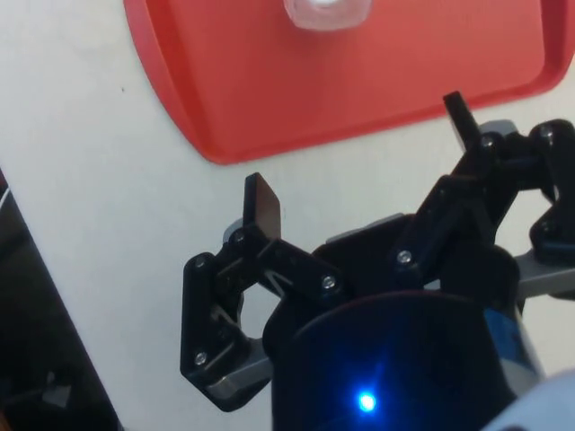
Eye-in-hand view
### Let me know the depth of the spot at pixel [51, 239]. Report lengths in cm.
~62.1 cm

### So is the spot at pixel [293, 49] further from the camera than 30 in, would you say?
no

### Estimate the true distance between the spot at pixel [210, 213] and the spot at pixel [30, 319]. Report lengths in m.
~1.275 m

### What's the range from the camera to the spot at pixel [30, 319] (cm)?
~162.9 cm

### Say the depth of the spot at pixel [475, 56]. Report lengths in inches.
~19.7 in

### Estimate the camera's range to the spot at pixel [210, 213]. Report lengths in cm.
~59.0 cm

